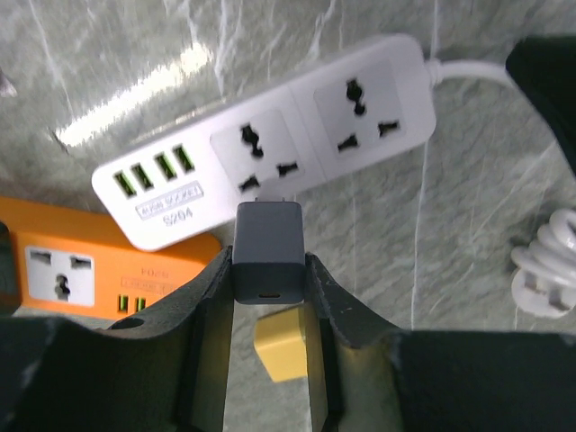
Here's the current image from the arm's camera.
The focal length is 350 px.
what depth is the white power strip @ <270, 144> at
159 mm
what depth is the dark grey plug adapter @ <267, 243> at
133 mm
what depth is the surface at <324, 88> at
149 mm
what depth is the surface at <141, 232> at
175 mm
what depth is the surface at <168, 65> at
170 mm
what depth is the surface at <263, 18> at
163 mm
